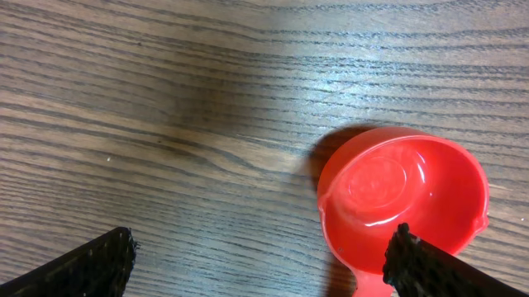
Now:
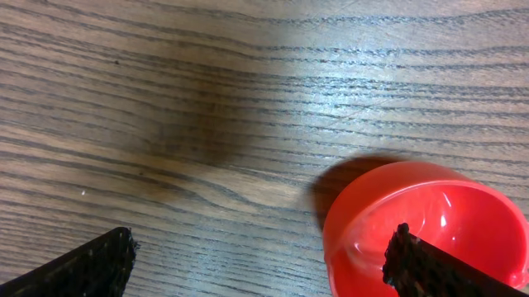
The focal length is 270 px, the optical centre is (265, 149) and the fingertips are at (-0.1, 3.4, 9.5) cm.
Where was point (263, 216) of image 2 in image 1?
[265, 180]
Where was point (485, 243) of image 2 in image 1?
[454, 196]
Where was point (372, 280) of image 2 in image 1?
[360, 235]
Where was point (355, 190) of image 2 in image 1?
[344, 151]
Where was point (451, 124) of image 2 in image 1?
[428, 98]
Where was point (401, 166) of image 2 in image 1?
[381, 129]
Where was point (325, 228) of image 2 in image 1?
[318, 190]
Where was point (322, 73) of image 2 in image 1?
[316, 53]
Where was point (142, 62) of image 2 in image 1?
[161, 43]
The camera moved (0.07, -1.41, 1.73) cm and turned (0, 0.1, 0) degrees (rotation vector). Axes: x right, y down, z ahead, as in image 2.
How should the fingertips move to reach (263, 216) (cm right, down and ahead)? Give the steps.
In image 1: (265, 180)
Lens distortion: small
Corrected for the turn = (265, 180) rotated by (0, -0.1, 0) degrees = (265, 180)
Disparity in y = 180 - 216 = -36 px
Pixels from centre = 180 - 149 = 31 px
Depth = (focal length * move down - pixels from centre * move ahead) / disparity = (270 * (-1.41) - 31 * 1.73) / (-36) = (-380.7 - 53.63) / (-36) = -434.33 / (-36) = 12.1 cm
Right of the camera = (x - centre x) * depth / focal length = (263 - 265) * 12.1 / 270 = -0.1 cm
Down from the camera = (y - centre y) * depth / focal length = (216 - 149) * 12.1 / 270 = 3.0 cm
From the fingertips = (right, down, depth) - fingertips = (-0.1, 3.0, 12.1) - (-0.1, 3.4, 9.5) = (0.0, -0.4, 2.6) cm
Between the fingers? no
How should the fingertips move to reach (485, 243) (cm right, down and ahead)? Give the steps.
In image 1: (454, 196)
Lens distortion: small
Corrected for the turn = (454, 196) rotated by (0, -0.1, 0) degrees = (453, 196)
Disparity in y = 196 - 243 = -47 px
Pixels from centre = 196 - 149 = 47 px
Depth = (focal length * move down - pixels from centre * move ahead) / disparity = (270 * (-1.41) - 47 * 1.73) / (-47) = (-380.7 - 81.31) / (-47) = -462.01 / (-47) = 9.8 cm
Right of the camera = (x - centre x) * depth / focal length = (485 - 265) * 9.8 / 270 = 8.0 cm
Down from the camera = (y - centre y) * depth / focal length = (243 - 149) * 9.8 / 270 = 3.4 cm
From the fingertips = (right, down, depth) - fingertips = (8.0, 3.4, 9.8) - (-0.1, 3.4, 9.5) = (8.1, 0.0, 0.3) cm
Between the fingers? no
